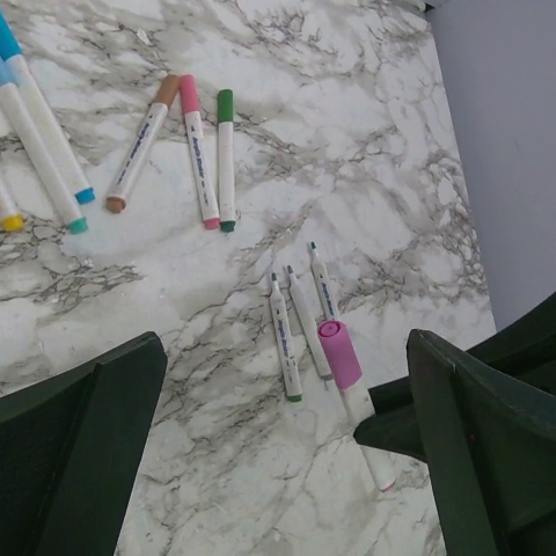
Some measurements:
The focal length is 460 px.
Is the gripper's alignment error with respect to the magenta cap located at 334,336 more than 1 cm? Return a boolean.
Answer: True
From where the camera sits, is the magenta cap located at 334,336 closer or farther than the marker located at 136,159?
Answer: closer
Is the marker located at 136,159 to the right of the green cap located at 226,95 or to the left of it, in the image?
Answer: left
With the pen located at 188,87 as the goal, is the required motion of the magenta cap located at 334,336 to the left or to the right in the image?
Answer: left
Image-space vertical direction needed to move the magenta cap located at 334,336 onto the marker located at 136,159: up or down?
Answer: up
Suppose the green cap located at 226,95 doesn't move. Would the magenta cap located at 334,336 have to travel farther from the camera or closer to the camera to reach it?
Answer: farther
Does moving the pen located at 188,87 to where the magenta cap located at 334,336 is mean moving it farther from the camera or closer to the camera?
Answer: closer
